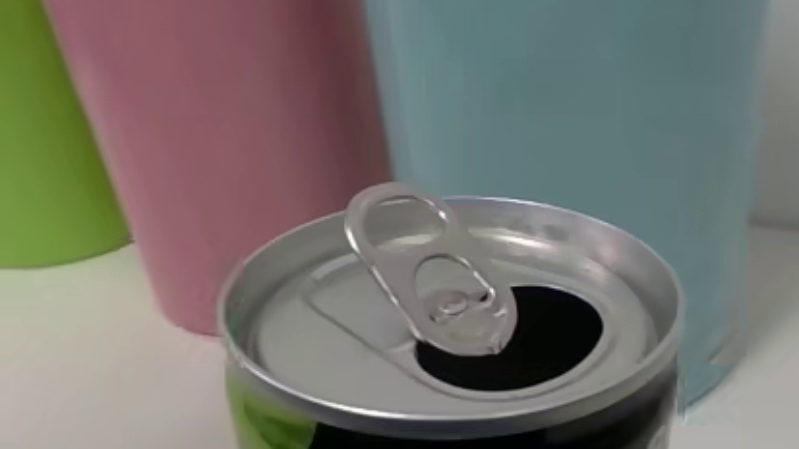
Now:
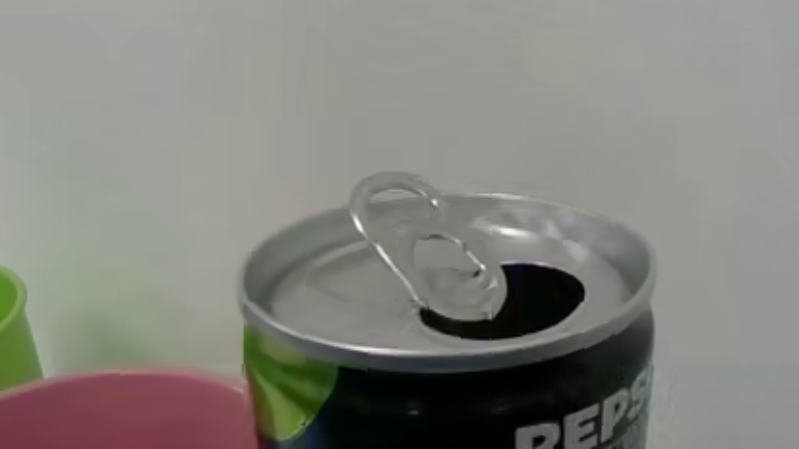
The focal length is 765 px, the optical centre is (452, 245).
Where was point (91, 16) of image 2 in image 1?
out of view
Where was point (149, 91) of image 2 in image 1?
out of view
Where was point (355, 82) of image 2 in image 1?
out of view
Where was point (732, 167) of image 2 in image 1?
out of view
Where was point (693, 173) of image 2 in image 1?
out of view
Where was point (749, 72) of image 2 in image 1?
out of view
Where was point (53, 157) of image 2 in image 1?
out of view
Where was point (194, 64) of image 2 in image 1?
out of view
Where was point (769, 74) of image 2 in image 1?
out of view
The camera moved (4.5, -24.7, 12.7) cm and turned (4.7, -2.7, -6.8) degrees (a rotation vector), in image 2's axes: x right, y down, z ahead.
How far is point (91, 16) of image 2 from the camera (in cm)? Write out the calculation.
Same point in image 1: out of view, so can't triangulate
Estimated depth ≈ 34.7 cm
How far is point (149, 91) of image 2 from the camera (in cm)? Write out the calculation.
Same point in image 1: out of view, so can't triangulate
Estimated depth ≈ 34.9 cm
